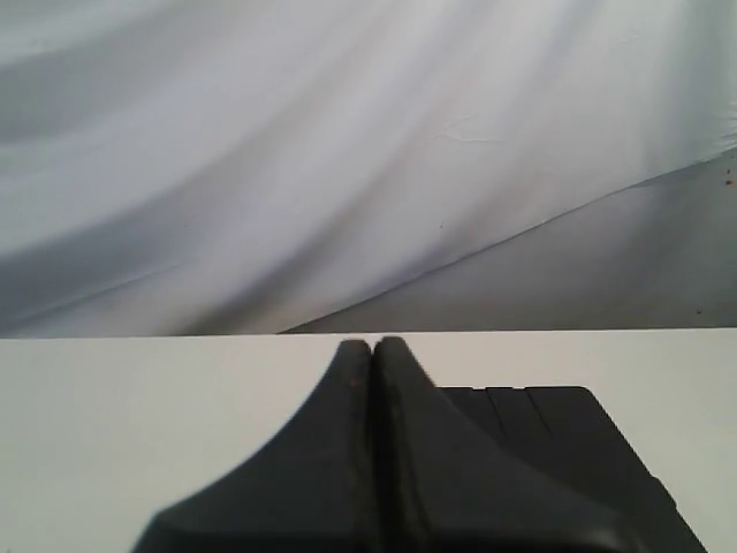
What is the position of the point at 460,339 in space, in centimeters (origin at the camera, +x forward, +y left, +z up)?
(73.6, -12.1, -11.4)

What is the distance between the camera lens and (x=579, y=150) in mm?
947

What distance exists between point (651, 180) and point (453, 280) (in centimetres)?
37.4

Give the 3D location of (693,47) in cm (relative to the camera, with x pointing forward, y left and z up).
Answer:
(89.8, -51.3, 31.9)

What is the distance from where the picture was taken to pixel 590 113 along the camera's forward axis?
925 mm

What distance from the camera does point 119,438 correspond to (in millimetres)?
560

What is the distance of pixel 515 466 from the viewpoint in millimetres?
70

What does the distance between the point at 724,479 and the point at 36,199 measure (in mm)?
993

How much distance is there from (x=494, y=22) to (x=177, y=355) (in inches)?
25.87

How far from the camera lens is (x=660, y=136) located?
94.7 cm

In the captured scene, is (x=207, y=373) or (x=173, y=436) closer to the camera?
(x=173, y=436)

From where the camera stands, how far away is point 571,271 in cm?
102.5

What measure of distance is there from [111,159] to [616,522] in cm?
97.3

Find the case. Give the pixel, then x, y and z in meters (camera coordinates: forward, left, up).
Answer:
(563, 439), at (0.464, -0.160, -0.153)

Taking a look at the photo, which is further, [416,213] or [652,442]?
[416,213]

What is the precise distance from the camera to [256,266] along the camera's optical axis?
98.7 centimetres

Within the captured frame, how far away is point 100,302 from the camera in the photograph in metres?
1.005

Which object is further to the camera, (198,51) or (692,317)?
(692,317)
